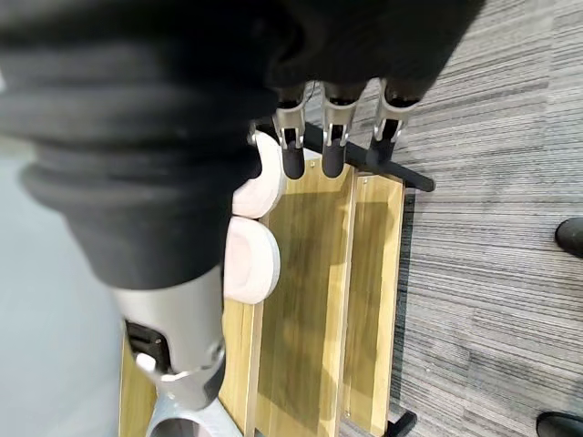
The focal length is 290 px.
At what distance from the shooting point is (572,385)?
1.537 ft

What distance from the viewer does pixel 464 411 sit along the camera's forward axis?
0.583 m

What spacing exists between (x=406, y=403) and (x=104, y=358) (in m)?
0.639

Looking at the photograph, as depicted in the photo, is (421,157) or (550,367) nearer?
(550,367)

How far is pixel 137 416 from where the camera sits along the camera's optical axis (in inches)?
17.85

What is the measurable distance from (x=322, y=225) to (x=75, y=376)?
0.427 metres

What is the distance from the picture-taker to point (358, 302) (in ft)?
2.072

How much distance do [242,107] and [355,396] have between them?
2.348 feet

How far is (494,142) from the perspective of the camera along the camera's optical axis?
0.560 m

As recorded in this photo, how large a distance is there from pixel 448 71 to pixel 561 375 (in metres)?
0.616

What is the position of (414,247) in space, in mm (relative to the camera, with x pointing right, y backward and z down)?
(318, -664, 32)

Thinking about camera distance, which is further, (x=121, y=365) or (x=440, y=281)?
(x=440, y=281)

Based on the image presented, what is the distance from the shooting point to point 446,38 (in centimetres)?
5.6

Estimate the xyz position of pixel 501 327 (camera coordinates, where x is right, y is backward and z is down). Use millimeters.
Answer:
(424, -544, 178)

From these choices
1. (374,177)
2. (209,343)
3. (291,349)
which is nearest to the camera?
(209,343)

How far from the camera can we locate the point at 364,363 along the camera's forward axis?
2.037 ft

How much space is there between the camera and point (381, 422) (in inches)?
23.40

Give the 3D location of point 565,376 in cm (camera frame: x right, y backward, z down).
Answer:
(48.6, -47.6, 24.1)

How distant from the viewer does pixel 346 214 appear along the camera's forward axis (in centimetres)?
46.3

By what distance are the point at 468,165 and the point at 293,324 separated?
47.8 cm

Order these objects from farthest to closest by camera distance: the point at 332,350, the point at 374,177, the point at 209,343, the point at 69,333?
the point at 374,177, the point at 332,350, the point at 69,333, the point at 209,343

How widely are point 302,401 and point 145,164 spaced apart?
1.863 ft

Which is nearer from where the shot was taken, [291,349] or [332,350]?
[332,350]
